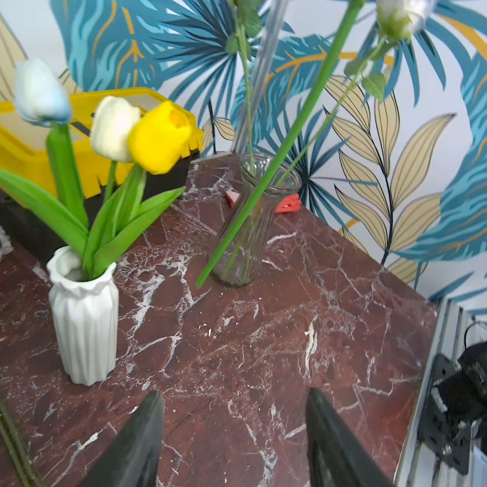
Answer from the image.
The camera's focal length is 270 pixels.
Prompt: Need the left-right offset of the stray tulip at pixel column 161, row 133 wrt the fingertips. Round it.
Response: 5 centimetres to the left.

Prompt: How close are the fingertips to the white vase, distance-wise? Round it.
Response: ~20 centimetres.

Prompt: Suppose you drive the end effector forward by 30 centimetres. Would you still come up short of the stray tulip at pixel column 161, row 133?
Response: No.

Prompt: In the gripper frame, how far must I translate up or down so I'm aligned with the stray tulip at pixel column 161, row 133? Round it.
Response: 7 centimetres up.

